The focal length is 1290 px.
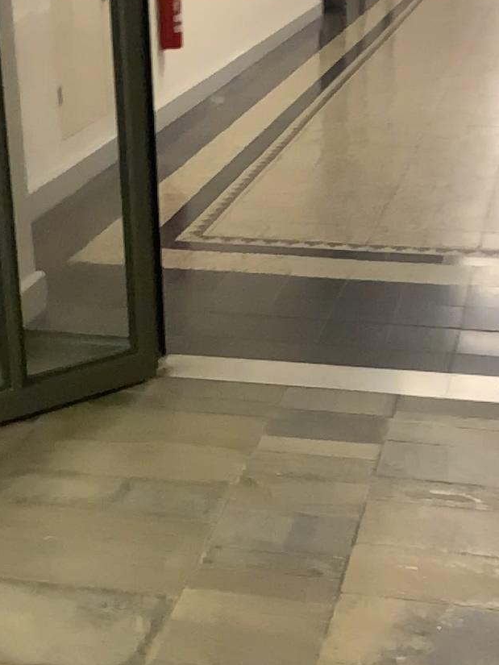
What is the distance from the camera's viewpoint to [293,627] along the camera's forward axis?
2476mm

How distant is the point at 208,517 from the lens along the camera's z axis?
9.37 feet

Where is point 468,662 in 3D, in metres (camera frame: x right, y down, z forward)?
(0.39, 0.59, 2.36)

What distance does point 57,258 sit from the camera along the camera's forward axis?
3511 mm

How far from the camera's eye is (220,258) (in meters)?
4.42

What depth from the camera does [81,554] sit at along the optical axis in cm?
273

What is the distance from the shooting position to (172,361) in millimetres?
3619

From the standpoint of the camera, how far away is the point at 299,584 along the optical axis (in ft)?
8.55

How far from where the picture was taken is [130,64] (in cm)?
323

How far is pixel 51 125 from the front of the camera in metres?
4.39

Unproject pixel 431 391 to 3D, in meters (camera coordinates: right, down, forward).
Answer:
(0.48, 0.15, 3.41)
